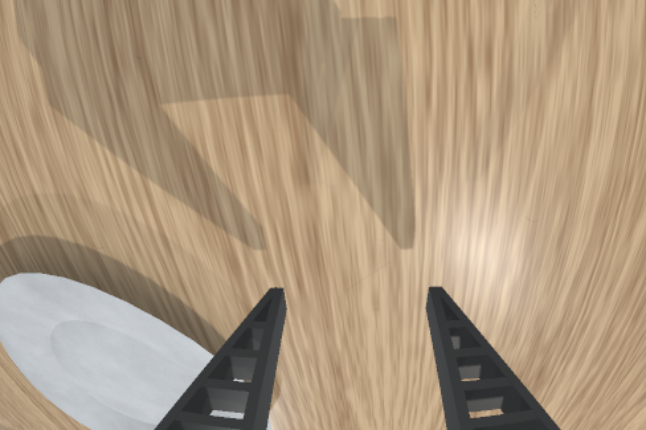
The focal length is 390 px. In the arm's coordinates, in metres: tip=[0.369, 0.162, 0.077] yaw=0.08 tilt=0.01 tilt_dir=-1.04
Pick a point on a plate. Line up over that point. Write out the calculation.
Plate: pixel (99, 356)
Going straight down, the gripper lands at: (355, 267)
Error right in the image ≈ -0.162 m
Error up in the image ≈ -0.075 m
Image right, in the arm's axes = (cos(yaw), sin(yaw)) = (cos(0.08), sin(0.08)) = (0.997, 0.080)
Image up, in the arm's axes = (-sin(yaw), cos(yaw)) = (-0.080, 0.997)
Move = error right × image right + error up × image up = -0.162 × (0.997, 0.080) + (-0.075) × (-0.080, 0.997) = (-0.156, -0.088) m
Goal = tip + move = (0.369, 0.162) + (-0.156, -0.088) = (0.213, 0.074) m
Distance to move = √((-0.156)² + (-0.088)²) = 0.179 m
Lined up before the move (within 0.02 m)? 0.179 ≥ 0.02, so no
